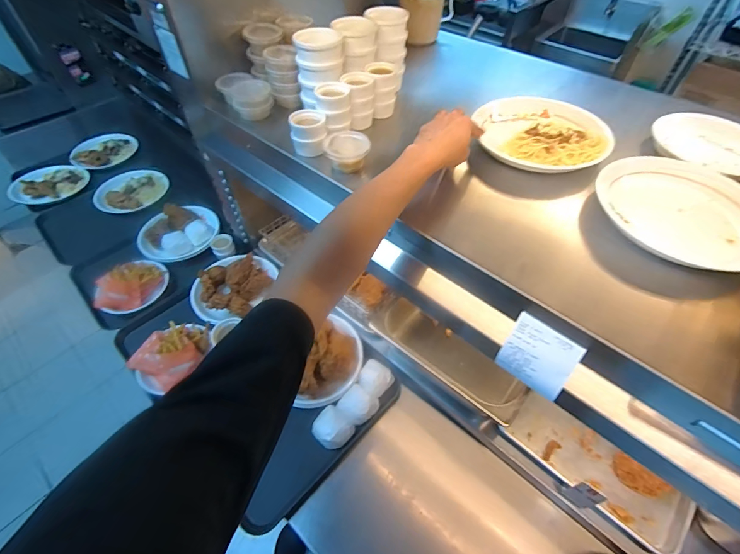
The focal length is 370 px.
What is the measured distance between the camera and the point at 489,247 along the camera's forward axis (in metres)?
0.490

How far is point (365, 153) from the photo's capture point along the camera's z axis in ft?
1.915

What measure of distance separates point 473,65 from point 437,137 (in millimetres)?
604

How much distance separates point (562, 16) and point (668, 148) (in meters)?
1.927

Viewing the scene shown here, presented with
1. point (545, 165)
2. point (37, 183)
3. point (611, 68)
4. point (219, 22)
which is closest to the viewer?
point (545, 165)

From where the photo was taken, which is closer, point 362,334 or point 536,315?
point 536,315

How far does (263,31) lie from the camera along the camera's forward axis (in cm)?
71.1

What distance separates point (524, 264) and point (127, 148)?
4.781ft

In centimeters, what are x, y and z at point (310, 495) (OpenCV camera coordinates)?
(-11.0, 40.4, 68.5)

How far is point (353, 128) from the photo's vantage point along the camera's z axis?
0.659 m

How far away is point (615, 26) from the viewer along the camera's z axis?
1.935 metres

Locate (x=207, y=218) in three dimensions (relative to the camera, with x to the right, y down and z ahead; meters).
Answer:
(-0.484, -0.176, 1.109)

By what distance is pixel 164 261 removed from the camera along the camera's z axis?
0.988 metres

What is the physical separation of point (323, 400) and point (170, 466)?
1.820ft

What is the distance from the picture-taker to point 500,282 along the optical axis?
45.7 centimetres

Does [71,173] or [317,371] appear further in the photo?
[71,173]

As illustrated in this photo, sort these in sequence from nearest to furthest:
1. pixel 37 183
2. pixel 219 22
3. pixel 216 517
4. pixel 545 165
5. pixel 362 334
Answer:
pixel 216 517, pixel 545 165, pixel 362 334, pixel 37 183, pixel 219 22

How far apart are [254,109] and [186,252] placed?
510 millimetres

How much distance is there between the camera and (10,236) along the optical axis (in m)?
2.059

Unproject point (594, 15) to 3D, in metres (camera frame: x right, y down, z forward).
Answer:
(1.195, -1.396, 1.983)

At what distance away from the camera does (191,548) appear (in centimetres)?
22.1

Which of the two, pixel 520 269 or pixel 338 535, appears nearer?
pixel 520 269

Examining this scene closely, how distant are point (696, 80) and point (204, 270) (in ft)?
6.946
